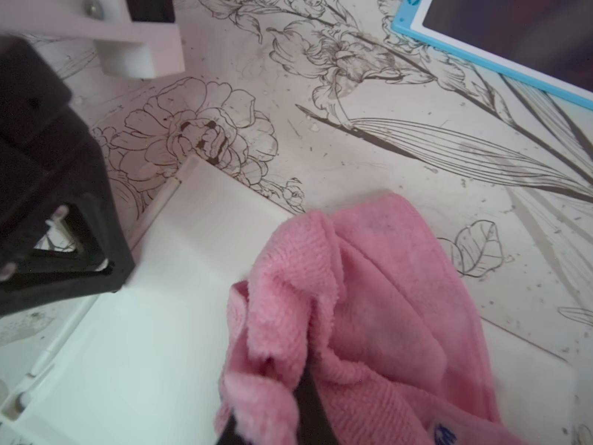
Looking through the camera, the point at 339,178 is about 176 mm away.
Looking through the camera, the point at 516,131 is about 208 mm away.
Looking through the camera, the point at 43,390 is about 116 mm away.
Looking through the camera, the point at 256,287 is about 82 mm away.
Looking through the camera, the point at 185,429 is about 120 mm away.
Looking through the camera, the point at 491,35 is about 238 mm away.
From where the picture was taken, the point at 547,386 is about 148 mm away.
